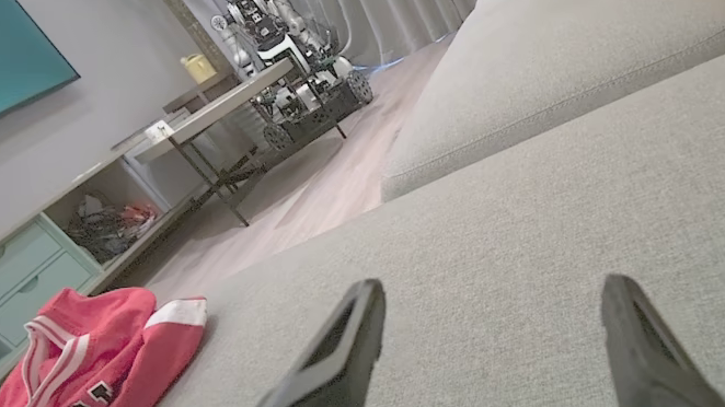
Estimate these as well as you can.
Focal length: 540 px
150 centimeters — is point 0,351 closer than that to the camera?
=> No
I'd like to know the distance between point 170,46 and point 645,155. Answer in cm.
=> Around 382.5 centimeters
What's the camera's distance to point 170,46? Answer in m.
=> Around 3.784 meters
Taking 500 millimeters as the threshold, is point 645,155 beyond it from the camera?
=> No
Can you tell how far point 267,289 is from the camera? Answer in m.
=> Around 0.549 meters
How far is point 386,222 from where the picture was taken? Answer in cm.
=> Around 51.3 centimeters
